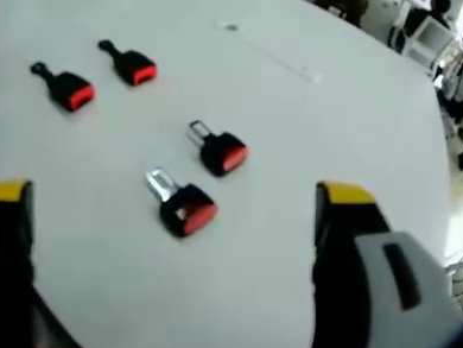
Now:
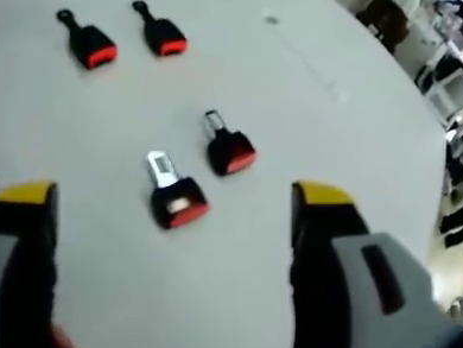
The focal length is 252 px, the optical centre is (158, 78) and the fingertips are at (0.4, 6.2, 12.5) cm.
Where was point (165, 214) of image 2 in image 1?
[177, 222]
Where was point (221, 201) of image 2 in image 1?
[225, 199]
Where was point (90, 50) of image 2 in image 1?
[69, 94]
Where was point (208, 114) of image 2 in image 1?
[192, 125]
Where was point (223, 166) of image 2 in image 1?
[219, 167]
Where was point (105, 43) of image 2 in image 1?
[81, 84]
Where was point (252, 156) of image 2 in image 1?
[244, 151]
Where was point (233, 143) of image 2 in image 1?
[222, 144]
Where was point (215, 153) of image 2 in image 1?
[208, 158]
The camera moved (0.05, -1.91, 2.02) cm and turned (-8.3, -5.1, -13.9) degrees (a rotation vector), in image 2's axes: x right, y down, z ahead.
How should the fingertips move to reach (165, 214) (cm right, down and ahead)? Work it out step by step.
In image 1: (177, 222)
Lens distortion: too large to triangulate
Depth ≈ 22.5 cm
Right of the camera ≈ 0.7 cm
Down from the camera ≈ 13.6 cm
Offset = (right, down, depth) - fingertips = (0.7, 13.6, 22.5) - (0.4, 6.2, 12.5) = (0.3, 7.4, 10.0) cm
Is that point where the fingertips would close? no
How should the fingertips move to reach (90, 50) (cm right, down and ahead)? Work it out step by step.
In image 1: (69, 94)
Lens distortion: too large to triangulate
Depth ≈ 33.3 cm
Right of the camera ≈ -9.2 cm
Down from the camera ≈ -3.8 cm
Offset = (right, down, depth) - fingertips = (-9.2, -3.8, 33.3) - (0.4, 6.2, 12.5) = (-9.6, -10.0, 20.8) cm
Is that point where the fingertips would close? no
